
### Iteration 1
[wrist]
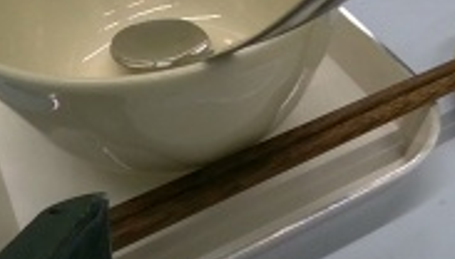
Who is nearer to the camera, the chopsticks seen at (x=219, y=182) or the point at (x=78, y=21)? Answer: chopsticks seen at (x=219, y=182)
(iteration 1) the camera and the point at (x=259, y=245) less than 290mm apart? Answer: Yes.
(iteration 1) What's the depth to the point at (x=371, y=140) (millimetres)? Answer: 190

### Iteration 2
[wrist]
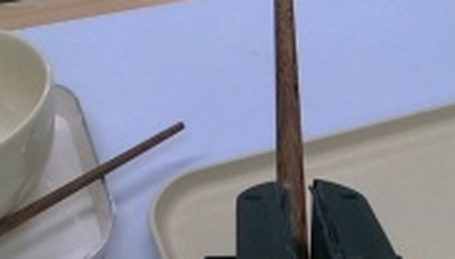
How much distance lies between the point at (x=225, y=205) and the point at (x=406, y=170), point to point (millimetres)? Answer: 104
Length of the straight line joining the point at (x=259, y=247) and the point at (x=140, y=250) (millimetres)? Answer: 184
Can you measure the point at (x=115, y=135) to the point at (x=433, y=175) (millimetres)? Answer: 184

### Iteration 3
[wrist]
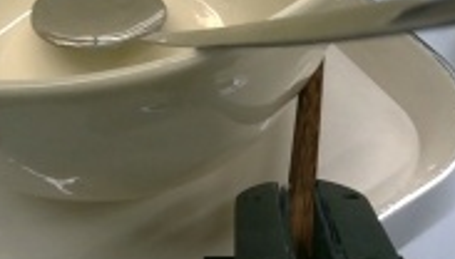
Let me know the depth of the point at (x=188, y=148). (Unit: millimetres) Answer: 101
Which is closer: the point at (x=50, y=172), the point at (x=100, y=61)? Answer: point at (x=50, y=172)
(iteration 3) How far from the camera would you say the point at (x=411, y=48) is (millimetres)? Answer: 154
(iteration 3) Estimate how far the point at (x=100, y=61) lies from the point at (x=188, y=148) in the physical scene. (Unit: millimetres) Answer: 60
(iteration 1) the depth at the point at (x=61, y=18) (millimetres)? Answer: 206
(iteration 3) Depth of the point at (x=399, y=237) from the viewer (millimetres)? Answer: 135
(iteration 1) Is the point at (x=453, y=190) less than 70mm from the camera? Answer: No.
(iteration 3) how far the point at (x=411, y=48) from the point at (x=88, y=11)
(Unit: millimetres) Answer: 92
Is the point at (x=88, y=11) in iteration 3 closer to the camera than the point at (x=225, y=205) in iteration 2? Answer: Yes.
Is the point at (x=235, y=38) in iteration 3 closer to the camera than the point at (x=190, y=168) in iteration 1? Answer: Yes.
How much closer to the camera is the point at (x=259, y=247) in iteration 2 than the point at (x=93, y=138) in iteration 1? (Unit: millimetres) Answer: 63
